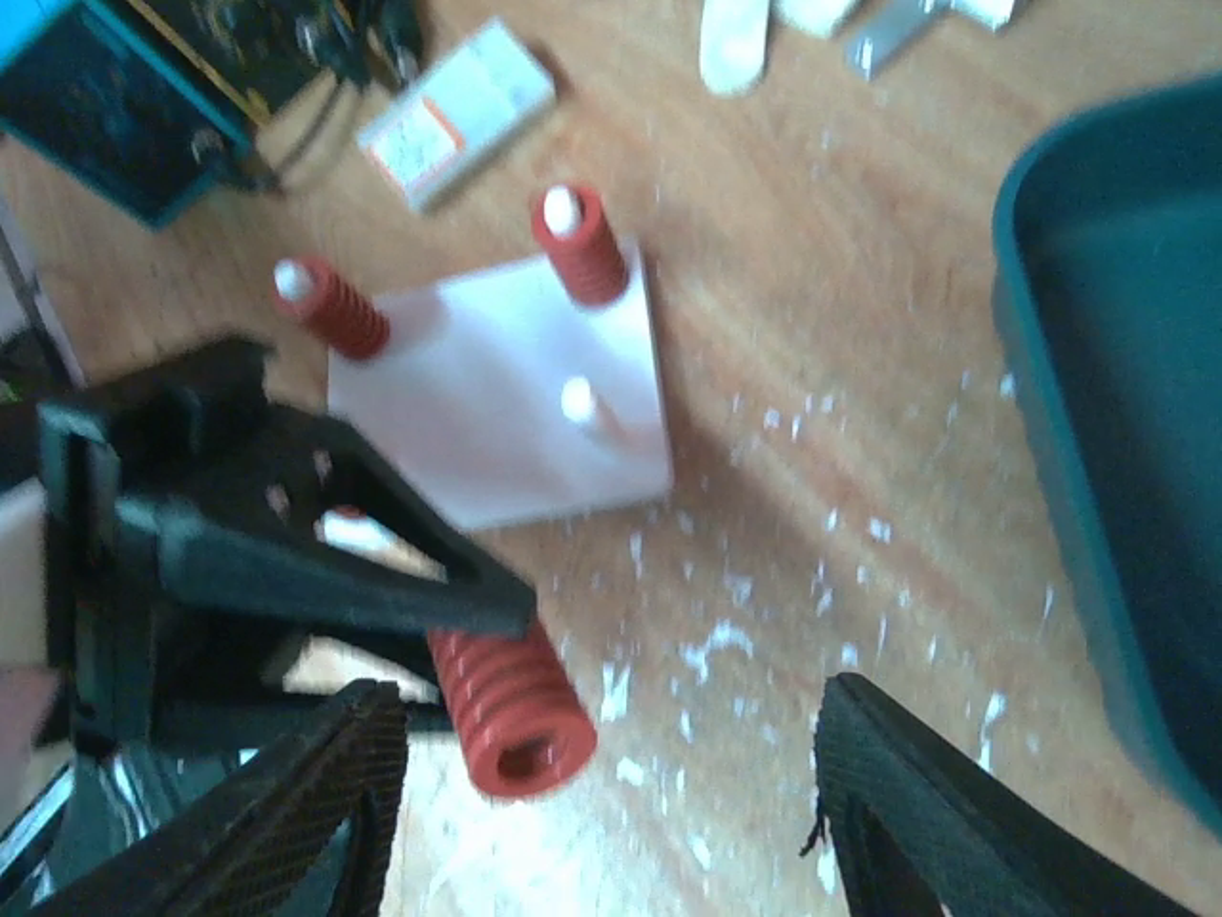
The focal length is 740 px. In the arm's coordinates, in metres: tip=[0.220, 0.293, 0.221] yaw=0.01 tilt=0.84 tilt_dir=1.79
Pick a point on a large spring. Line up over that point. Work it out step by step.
Large spring: pixel (505, 705)
Spot straight below the gripper: (743, 716)
Error right in the image ≈ -0.039 m
Error up in the image ≈ 0.001 m
Image right, in the arm's axes = (cos(yaw), sin(yaw)) = (cos(0.01), sin(0.01)) = (1.000, 0.010)
Image up, in the arm's axes = (-sin(yaw), cos(yaw)) = (-0.010, 1.000)
Move = error right × image right + error up × image up = -0.039 × (1.000, 0.010) + 0.001 × (-0.010, 1.000) = (-0.039, 0.001) m
New position = tip + move = (0.220, 0.293) + (-0.039, 0.001) = (0.181, 0.294) m
Length of the move = √((-0.039)² + 0.001²) = 0.039 m
Lined up before moving (within 0.02 m)? 0.039 ≥ 0.02, so no
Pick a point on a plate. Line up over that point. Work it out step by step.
Plate: pixel (501, 398)
Spot straight below the gripper: (743, 716)
Error right in the image ≈ -0.098 m
Error up in the image ≈ 0.135 m
Image right, in the arm's axes = (cos(yaw), sin(yaw)) = (cos(0.01), sin(0.01)) = (1.000, 0.010)
Image up, in the arm's axes = (-sin(yaw), cos(yaw)) = (-0.010, 1.000)
Move = error right × image right + error up × image up = -0.098 × (1.000, 0.010) + 0.135 × (-0.010, 1.000) = (-0.099, 0.134) m
New position = tip + move = (0.220, 0.293) + (-0.099, 0.134) = (0.121, 0.427) m
Length of the move = √((-0.099)² + 0.134²) = 0.167 m
Lined up before moving (within 0.02 m)? 0.167 ≥ 0.02, so no
